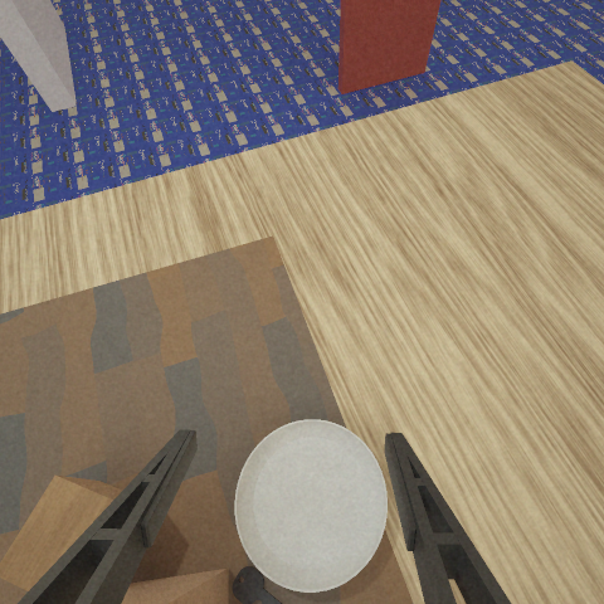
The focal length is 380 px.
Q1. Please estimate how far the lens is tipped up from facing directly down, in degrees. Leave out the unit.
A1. 29

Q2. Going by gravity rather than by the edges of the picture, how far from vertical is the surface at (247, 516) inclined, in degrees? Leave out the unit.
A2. 41

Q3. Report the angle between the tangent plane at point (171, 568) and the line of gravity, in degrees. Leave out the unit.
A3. 90

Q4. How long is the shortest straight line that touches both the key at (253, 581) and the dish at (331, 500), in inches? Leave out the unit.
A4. 0.5

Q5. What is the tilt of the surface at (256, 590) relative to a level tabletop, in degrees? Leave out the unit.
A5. 3

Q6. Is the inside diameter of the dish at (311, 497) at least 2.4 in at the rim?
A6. Yes

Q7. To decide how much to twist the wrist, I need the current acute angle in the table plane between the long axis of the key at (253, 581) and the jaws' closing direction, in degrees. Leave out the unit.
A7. 32

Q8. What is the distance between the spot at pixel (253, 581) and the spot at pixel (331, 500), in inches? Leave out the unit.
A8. 3.2

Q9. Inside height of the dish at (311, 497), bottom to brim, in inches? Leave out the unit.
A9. 0.6

